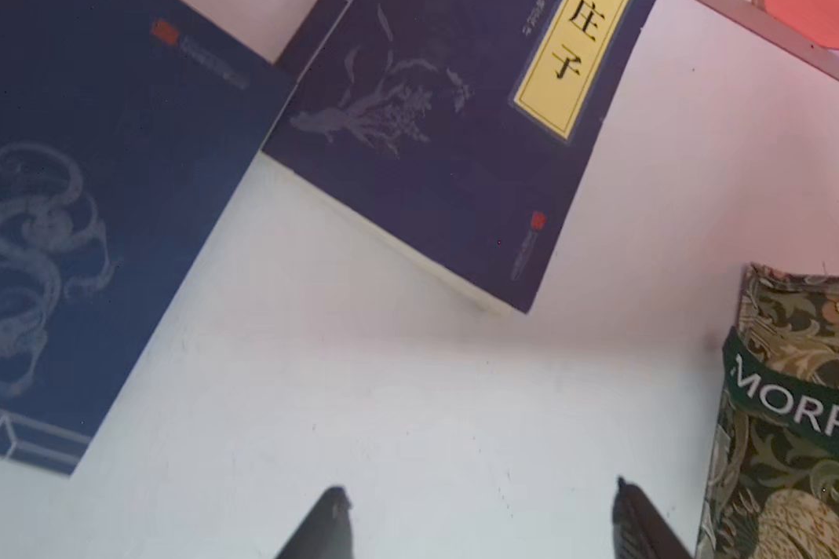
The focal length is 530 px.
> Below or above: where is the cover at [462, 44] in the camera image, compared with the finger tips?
Above
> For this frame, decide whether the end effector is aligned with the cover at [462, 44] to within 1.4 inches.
No
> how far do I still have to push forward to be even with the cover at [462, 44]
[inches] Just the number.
7
